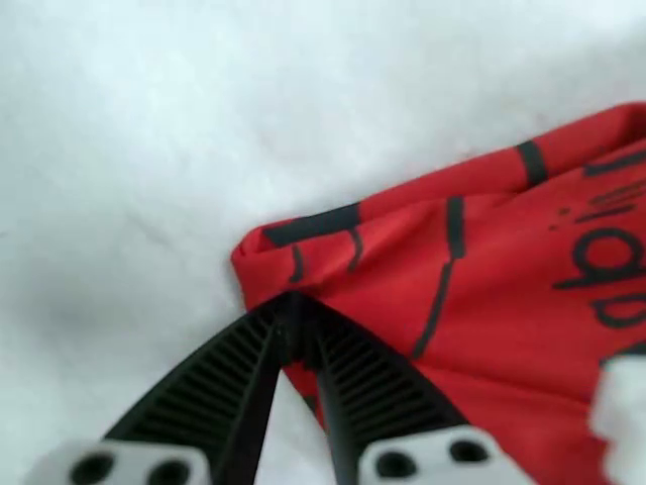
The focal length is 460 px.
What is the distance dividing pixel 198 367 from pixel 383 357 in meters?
0.039

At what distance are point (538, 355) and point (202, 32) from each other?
10.8 centimetres

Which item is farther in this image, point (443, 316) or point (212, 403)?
point (443, 316)

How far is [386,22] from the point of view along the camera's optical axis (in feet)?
0.308

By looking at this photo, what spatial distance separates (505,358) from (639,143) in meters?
0.058

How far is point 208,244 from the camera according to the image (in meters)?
0.110

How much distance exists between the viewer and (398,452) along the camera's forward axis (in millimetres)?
76

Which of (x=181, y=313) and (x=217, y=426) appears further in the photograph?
(x=181, y=313)

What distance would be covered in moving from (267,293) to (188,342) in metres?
0.024

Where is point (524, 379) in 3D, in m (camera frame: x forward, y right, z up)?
(0.117, 0.054, -0.036)

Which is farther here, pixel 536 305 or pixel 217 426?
pixel 536 305

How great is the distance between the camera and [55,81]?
96 millimetres

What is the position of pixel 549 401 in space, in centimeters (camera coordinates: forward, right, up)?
(11.9, 6.1, -4.3)

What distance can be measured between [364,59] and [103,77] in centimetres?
5.5

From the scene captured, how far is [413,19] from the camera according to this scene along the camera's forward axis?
94 millimetres

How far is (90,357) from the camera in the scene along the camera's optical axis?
0.396 ft

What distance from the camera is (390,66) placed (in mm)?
98

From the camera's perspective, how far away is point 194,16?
93 millimetres

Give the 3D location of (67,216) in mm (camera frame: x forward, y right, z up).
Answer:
(106, -56, 5)

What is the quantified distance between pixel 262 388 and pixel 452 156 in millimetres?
68

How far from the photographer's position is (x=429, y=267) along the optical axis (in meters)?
0.112
